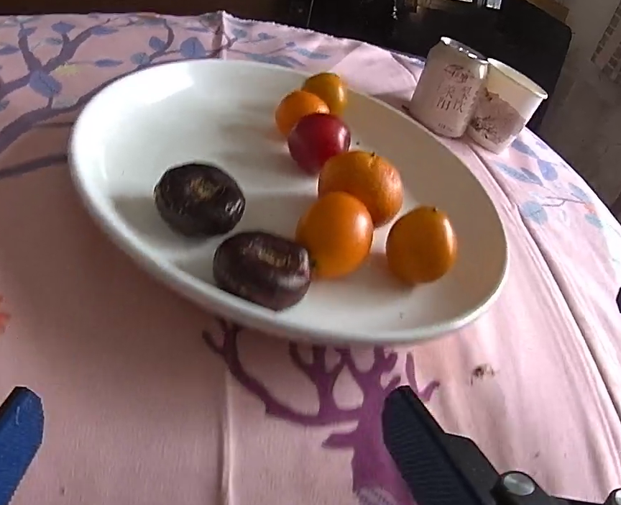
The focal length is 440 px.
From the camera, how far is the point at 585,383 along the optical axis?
23.8cm

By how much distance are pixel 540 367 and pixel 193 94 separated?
0.288m

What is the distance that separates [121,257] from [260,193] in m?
0.092

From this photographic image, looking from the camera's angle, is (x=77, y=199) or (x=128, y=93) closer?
(x=77, y=199)

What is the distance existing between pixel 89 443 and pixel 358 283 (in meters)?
0.144

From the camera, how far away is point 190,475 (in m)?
0.135

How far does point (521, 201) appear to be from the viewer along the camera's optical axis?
376 mm

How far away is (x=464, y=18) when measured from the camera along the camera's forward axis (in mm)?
1110

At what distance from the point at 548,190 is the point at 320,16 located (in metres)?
0.817

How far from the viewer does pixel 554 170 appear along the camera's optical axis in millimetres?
455

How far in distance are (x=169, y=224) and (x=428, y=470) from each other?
0.513ft

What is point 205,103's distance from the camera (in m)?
0.295

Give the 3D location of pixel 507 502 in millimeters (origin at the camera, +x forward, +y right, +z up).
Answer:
(69, 40, -46)

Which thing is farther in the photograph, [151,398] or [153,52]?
[153,52]

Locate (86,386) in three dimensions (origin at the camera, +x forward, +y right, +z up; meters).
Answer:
(0.143, -0.081, -0.050)

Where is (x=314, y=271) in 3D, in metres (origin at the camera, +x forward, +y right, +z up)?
(0.204, 0.002, -0.009)

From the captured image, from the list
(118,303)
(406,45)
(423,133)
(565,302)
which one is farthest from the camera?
(406,45)

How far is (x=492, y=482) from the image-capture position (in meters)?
0.075

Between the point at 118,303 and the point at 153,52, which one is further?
the point at 153,52

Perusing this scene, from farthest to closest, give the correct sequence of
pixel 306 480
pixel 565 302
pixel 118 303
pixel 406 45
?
1. pixel 406 45
2. pixel 565 302
3. pixel 118 303
4. pixel 306 480

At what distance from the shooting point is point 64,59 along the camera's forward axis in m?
0.324

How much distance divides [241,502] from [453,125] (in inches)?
15.54

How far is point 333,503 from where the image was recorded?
145 millimetres
